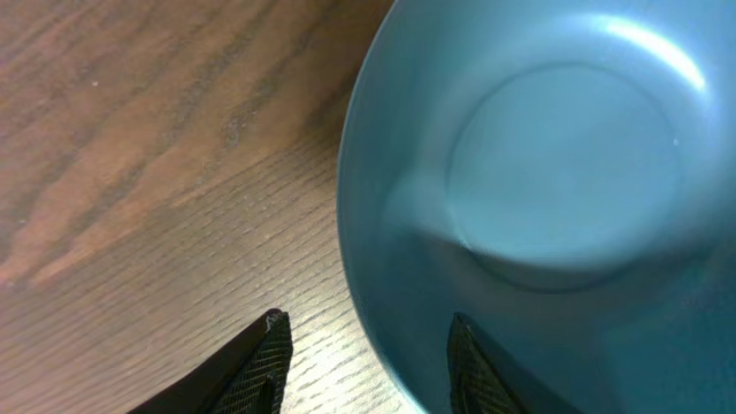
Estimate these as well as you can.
In the gripper's camera frame, the direction toward the blue bowl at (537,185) is up.
To line the gripper up with the blue bowl, it needs to move 68 millimetres right.
